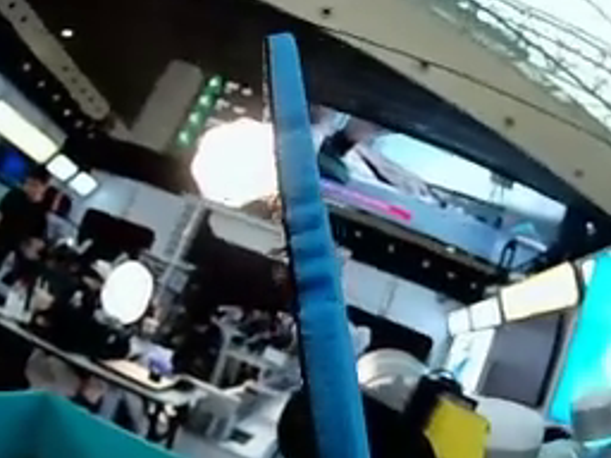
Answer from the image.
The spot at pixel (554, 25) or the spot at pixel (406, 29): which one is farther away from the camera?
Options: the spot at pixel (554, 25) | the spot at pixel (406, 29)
the spot at pixel (406, 29)

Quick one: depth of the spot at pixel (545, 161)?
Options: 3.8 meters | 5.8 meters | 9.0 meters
5.8 meters

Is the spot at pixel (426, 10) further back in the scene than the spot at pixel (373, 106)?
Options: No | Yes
No

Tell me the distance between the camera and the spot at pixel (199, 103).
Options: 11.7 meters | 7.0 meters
7.0 meters

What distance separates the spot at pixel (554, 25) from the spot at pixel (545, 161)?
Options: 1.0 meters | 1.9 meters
1.9 meters

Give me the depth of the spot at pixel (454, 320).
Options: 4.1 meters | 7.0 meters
7.0 meters

